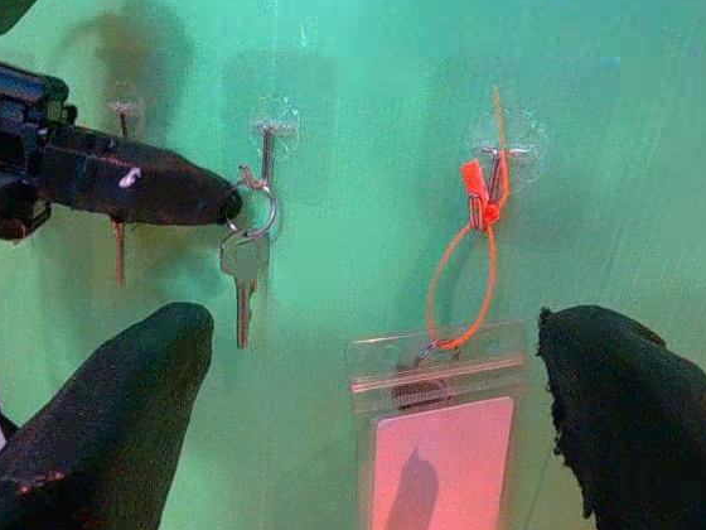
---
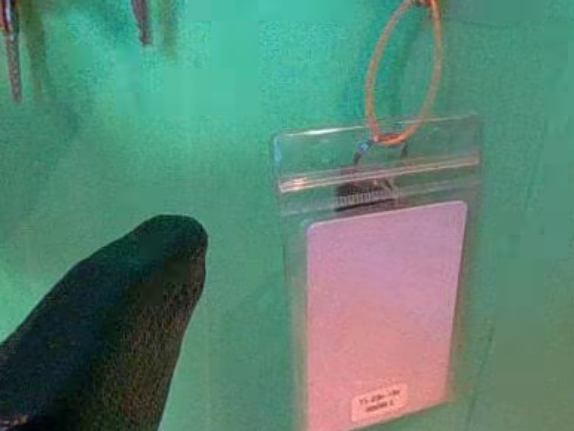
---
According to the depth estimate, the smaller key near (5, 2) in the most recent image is 25.9 cm from the camera.
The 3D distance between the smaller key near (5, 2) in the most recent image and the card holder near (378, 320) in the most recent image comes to 20.3 cm.
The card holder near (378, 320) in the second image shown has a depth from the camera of 17.8 cm.
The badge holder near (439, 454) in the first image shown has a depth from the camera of 17.4 cm.
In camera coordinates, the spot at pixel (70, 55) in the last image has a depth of 24.9 cm.
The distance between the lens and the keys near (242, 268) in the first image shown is 22.9 cm.
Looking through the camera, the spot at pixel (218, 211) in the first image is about 20.8 cm away.
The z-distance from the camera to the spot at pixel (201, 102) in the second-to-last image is 21.8 cm.
